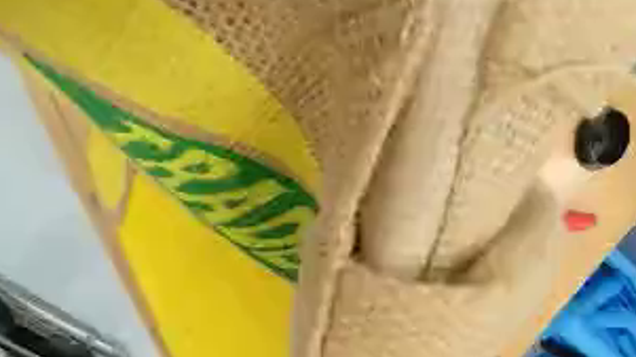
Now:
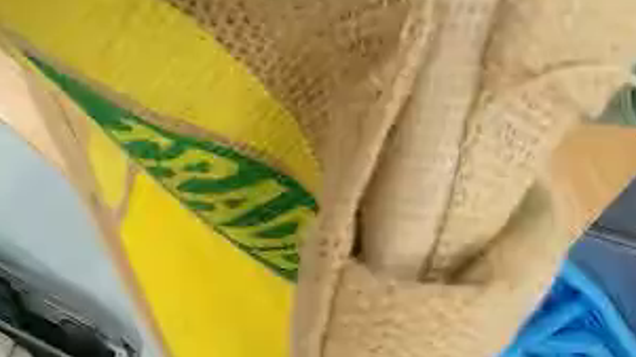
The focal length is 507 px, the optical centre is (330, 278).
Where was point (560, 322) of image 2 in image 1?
[602, 297]
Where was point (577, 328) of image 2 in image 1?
[616, 303]
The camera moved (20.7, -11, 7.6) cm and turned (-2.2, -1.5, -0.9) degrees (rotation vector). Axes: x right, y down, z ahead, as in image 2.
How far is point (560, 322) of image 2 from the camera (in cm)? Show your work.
Same point in image 1: (602, 297)
Lens distortion: small
Corrected for the turn = (602, 297) rotated by (2.2, 1.5, 0.9) degrees = (619, 282)
Parallax in x = 619 - 560 = 59 px
Pixels from centre = 619 - 330 = 289 px
Depth = (focal length * move right - pixels from centre * move ahead) / parallax = (507 * 20.7 - 289 * 7.6) / 59 = (10494.9 - 2196.4) / 59 = 8298.5 / 59 = 140.7 cm
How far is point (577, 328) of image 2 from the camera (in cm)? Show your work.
Same point in image 1: (616, 303)
Lens distortion: small
Corrected for the turn = (616, 303) rotated by (2.2, 1.5, 0.9) degrees = (633, 288)
Parallax in x = 633 - 577 = 56 px
Pixels from centre = 633 - 330 = 303 px
Depth = (focal length * move right - pixels from centre * move ahead) / parallax = (507 * 20.7 - 303 * 7.6) / 56 = (10494.9 - 2302.8) / 56 = 8192.1 / 56 = 146.3 cm
